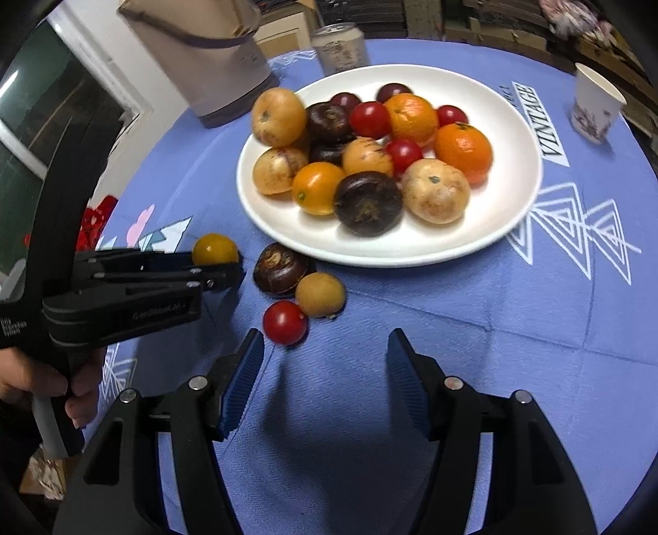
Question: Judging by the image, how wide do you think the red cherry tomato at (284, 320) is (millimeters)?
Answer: The true width of the red cherry tomato at (284, 320) is 27 mm.

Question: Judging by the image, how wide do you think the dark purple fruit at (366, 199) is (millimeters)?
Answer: The true width of the dark purple fruit at (366, 199) is 41 mm.

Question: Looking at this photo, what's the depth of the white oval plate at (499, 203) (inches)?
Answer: The white oval plate at (499, 203) lies at roughly 5.4 in from the camera.

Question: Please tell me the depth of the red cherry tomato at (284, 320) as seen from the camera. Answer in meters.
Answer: The red cherry tomato at (284, 320) is at a depth of 0.145 m.

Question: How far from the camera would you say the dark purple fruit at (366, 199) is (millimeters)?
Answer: From the lens, the dark purple fruit at (366, 199) is about 140 mm away.

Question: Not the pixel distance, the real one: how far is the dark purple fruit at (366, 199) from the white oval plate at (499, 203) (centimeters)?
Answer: The segment joining the dark purple fruit at (366, 199) and the white oval plate at (499, 203) has a length of 9.5 cm.

